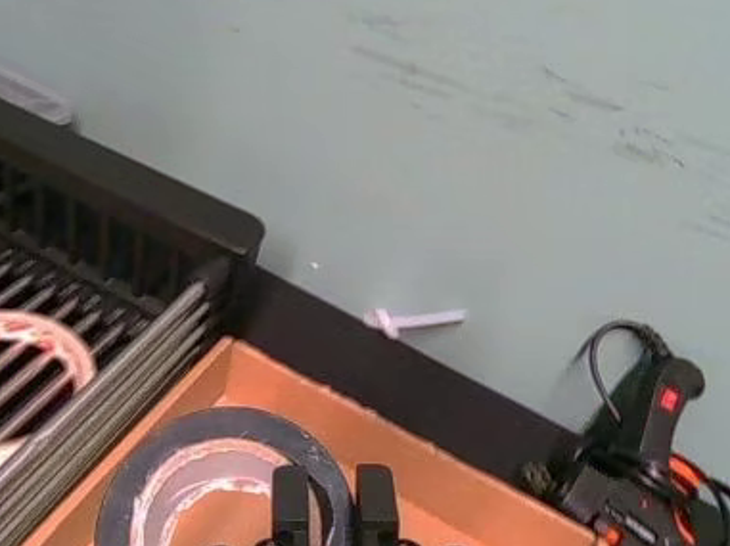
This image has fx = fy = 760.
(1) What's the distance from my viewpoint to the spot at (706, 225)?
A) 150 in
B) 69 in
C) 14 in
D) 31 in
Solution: C
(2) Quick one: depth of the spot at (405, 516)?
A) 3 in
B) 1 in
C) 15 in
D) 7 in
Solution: C
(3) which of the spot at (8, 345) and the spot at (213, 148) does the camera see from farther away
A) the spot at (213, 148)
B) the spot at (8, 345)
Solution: A
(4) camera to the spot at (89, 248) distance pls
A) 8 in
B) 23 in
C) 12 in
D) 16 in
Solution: D
